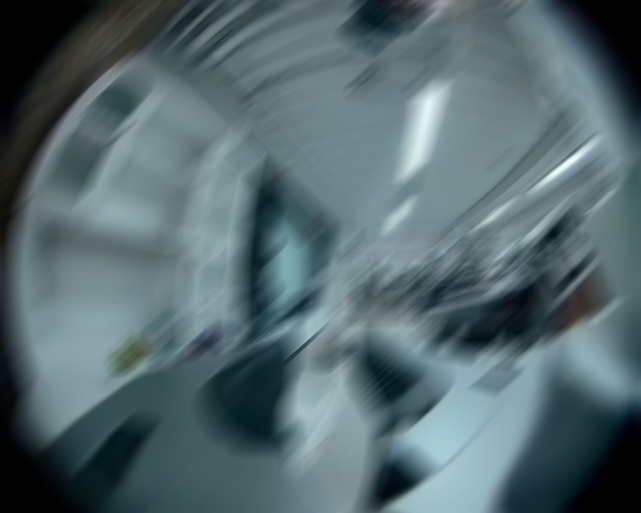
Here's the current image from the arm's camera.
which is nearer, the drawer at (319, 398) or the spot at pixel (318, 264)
The drawer at (319, 398)
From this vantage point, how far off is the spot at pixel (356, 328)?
3.12 metres
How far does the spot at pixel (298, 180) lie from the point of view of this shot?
2.19 metres
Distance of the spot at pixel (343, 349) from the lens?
1.83 metres
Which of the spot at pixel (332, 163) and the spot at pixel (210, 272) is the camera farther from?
The spot at pixel (332, 163)
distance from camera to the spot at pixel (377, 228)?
4.68 metres
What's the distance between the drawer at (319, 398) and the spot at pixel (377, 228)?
4.78 metres
